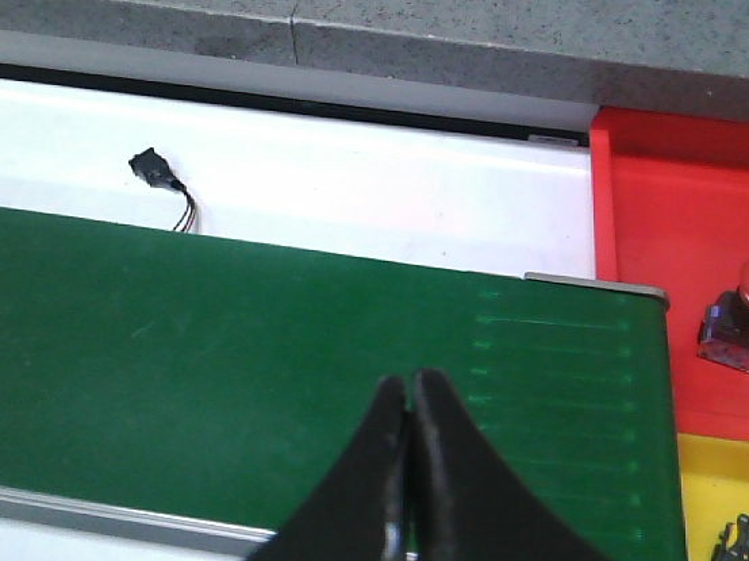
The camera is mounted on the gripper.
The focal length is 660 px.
Please say whether the yellow tray @ 730,479 lies to the right of the robot's hand.
=> yes
In the approach direction, what's the distance between the fingertips and the red tray @ 695,195?
=> 14.5 in
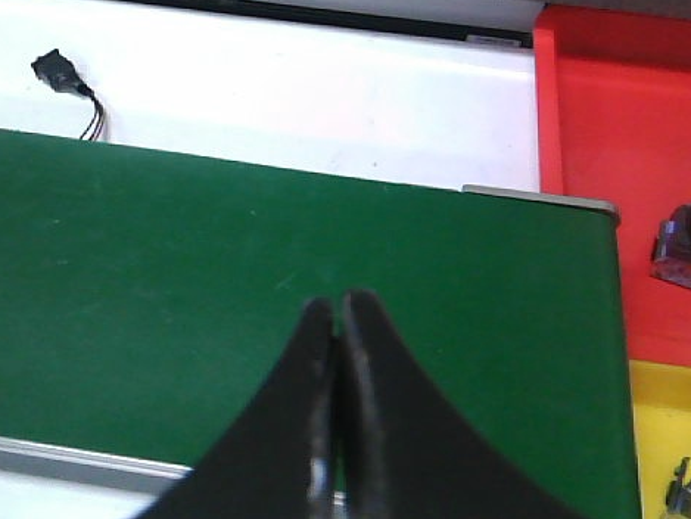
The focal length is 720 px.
Please say whether the red tray @ 649,100 lies to the right of the robot's hand.
=> yes
In the approach direction, what's the distance between the fingertips and the red tray @ 649,100?
=> 14.5 in
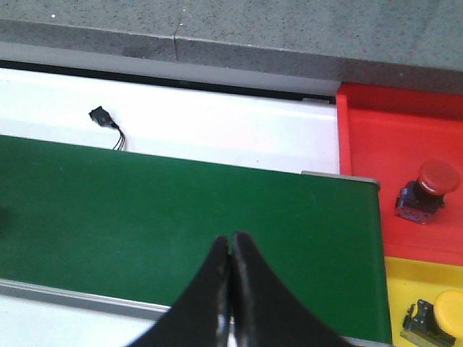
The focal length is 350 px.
Please say whether the yellow tray @ 414,280 lies to the right of the robot's hand.
=> yes
In the approach direction, what's the distance between the fingertips and the yellow button @ 449,301?
=> 5.0 in
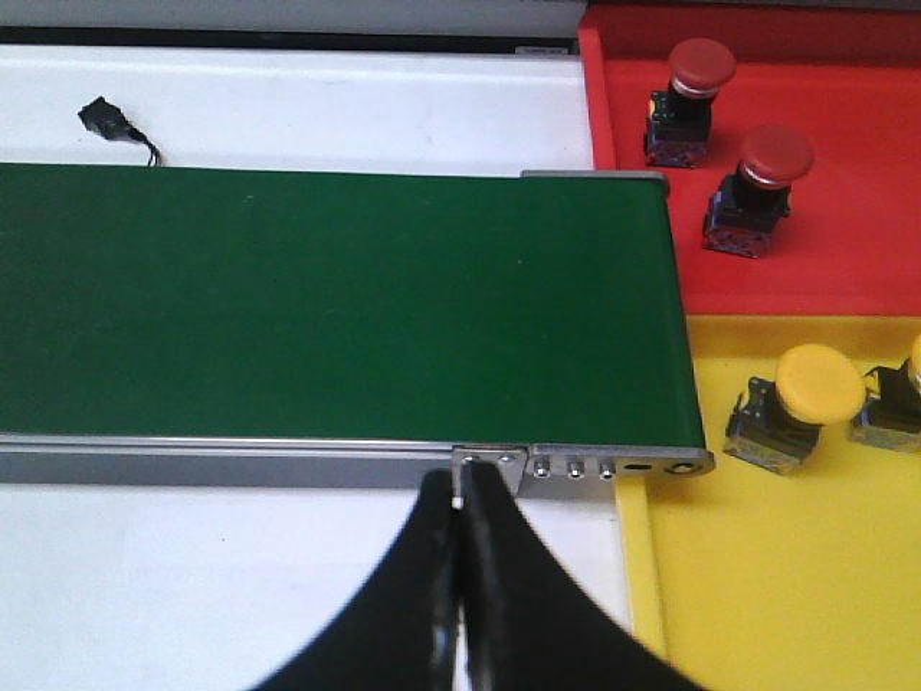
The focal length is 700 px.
Please say whether the yellow tray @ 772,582 lies to the right of the robot's hand.
=> yes
In the approach direction, what's the distance between the fingertips and the yellow button @ 820,385?
=> 7.1 in
